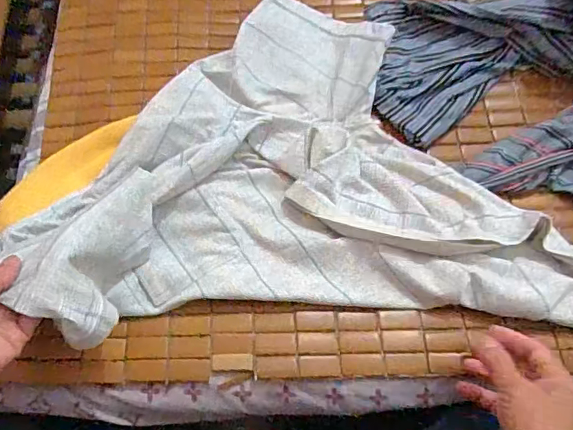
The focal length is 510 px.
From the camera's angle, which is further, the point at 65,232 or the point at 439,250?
the point at 439,250

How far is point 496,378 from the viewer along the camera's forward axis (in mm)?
411

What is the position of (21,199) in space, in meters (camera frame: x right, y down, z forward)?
(-0.281, -0.016, 0.511)

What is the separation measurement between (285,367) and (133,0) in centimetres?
52.5

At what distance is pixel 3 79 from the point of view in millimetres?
911

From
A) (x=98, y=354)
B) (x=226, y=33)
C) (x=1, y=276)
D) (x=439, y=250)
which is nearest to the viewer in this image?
(x=1, y=276)

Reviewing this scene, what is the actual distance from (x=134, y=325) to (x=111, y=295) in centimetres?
3.7

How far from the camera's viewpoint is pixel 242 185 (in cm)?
54.8

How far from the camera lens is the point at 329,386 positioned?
0.482 m

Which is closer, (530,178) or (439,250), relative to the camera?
(439,250)

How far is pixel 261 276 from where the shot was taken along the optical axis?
1.631ft

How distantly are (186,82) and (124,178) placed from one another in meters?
0.159

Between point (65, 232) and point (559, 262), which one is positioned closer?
point (65, 232)

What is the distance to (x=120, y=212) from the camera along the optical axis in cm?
45.6

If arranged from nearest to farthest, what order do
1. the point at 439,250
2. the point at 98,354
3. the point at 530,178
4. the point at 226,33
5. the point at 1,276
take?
1. the point at 1,276
2. the point at 98,354
3. the point at 439,250
4. the point at 530,178
5. the point at 226,33

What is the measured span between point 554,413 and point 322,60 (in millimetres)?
448

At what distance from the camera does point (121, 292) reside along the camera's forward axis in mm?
475

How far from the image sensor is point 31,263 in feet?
1.280

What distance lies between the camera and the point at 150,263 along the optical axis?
49.7cm

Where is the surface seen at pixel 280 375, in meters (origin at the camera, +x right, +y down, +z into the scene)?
(-0.007, 0.152, 0.476)

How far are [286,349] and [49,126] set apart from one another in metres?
0.380

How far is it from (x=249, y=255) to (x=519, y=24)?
1.405 ft

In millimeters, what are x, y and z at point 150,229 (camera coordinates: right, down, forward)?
(-136, 15, 491)
